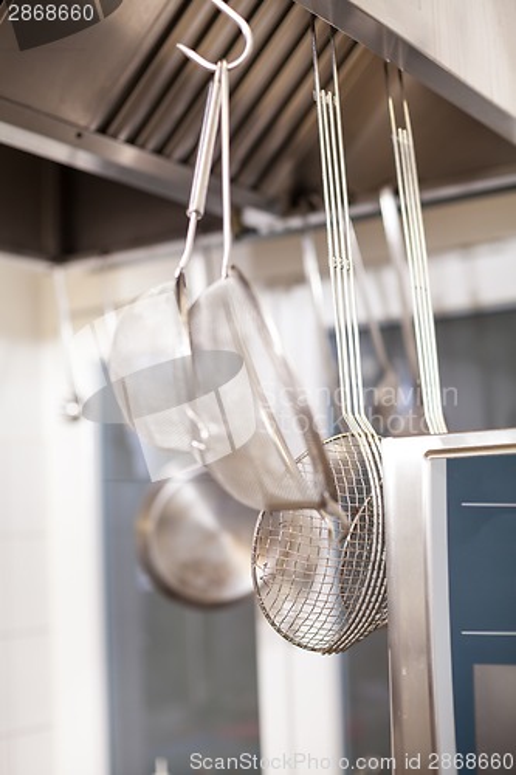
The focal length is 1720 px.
estimated depth of the hanging utensil at pixel (304, 544) (metres): 1.42
measured depth of the long metal handle at pixel (416, 265) (metres): 1.56
distance from camera to the point at (307, 130) (metres): 1.91
estimated depth of the point at (358, 585) (metres): 1.39
measured depth of the point at (340, 524) (metres): 1.40
